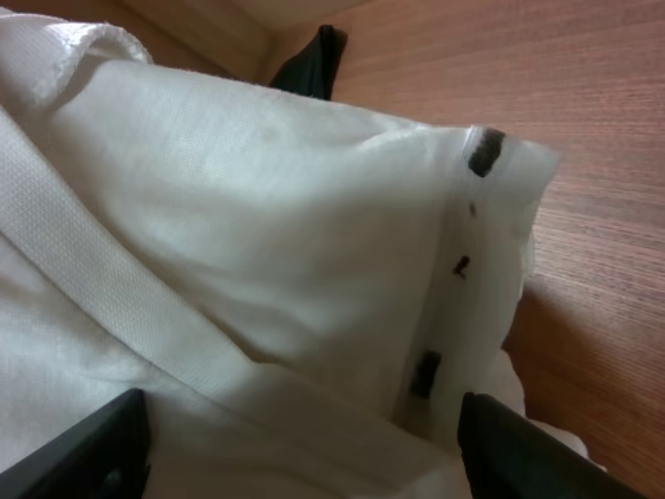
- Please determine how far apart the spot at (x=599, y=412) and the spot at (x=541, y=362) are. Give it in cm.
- Somewhere around 4.1 cm.
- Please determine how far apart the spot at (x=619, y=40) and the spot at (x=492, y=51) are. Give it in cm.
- Somewhere around 11.0 cm.
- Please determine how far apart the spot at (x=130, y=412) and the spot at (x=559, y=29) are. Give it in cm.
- Somewhere around 40.4 cm.
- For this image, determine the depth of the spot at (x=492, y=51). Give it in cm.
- Around 40.4 cm.
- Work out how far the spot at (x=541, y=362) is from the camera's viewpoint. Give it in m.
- About 0.282 m.
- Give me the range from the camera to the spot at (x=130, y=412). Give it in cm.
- It's about 8.3 cm away.
